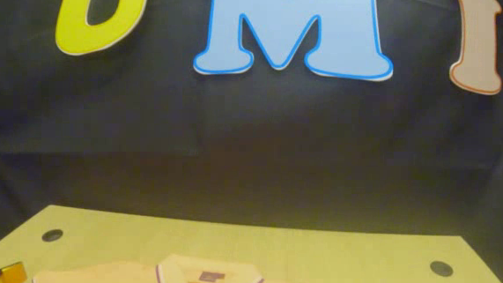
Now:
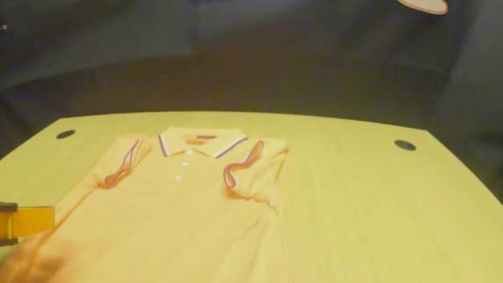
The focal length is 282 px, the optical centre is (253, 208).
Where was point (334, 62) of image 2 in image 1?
[370, 167]
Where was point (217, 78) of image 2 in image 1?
[228, 183]
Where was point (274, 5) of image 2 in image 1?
[302, 90]
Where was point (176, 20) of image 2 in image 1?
[178, 103]
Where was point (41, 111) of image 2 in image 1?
[32, 188]
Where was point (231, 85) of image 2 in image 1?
[245, 194]
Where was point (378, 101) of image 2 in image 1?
[414, 211]
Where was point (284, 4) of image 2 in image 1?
[315, 89]
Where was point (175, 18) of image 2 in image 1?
[177, 99]
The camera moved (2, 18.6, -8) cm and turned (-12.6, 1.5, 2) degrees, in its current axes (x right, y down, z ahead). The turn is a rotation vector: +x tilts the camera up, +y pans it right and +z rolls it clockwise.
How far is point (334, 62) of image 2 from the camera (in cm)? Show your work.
Match in image 1: (370, 167)
Lens distortion: too large to triangulate
Depth by eye ≈ 56.7 cm
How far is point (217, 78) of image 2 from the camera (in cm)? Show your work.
Match in image 1: (228, 183)
Lens distortion: too large to triangulate
Depth by eye ≈ 61.9 cm
